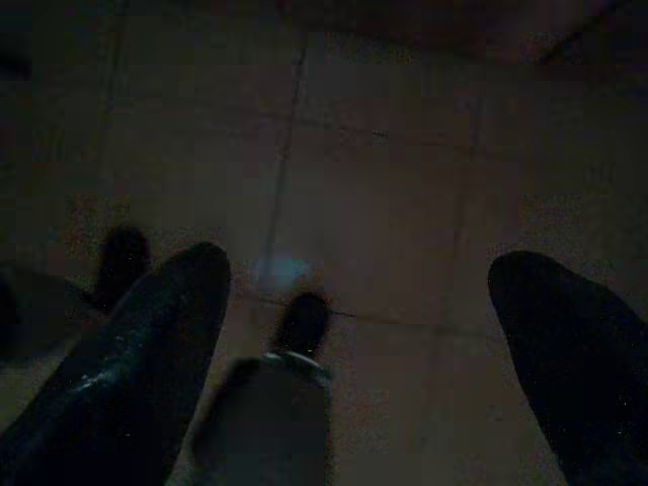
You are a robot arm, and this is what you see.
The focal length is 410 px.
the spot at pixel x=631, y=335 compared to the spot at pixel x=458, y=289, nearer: The spot at pixel x=631, y=335.
